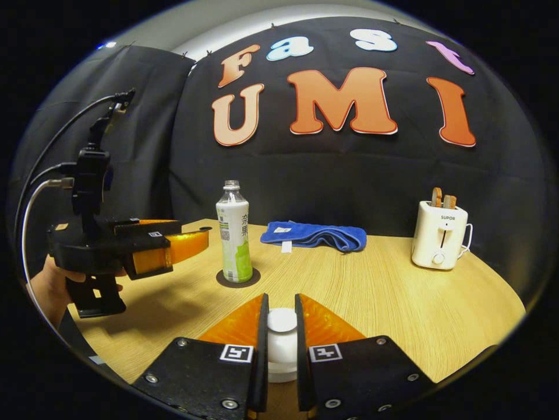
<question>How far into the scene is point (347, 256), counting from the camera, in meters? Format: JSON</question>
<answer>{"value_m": 0.455}</answer>
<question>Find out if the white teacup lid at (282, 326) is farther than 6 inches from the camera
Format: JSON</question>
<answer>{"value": false}</answer>
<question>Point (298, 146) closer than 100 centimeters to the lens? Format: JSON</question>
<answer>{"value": true}</answer>
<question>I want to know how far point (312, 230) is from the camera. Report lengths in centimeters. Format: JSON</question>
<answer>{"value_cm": 58.8}</answer>
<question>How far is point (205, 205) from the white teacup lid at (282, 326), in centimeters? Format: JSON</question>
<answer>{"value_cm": 87.1}</answer>
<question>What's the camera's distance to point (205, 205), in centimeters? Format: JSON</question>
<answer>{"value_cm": 87.9}</answer>
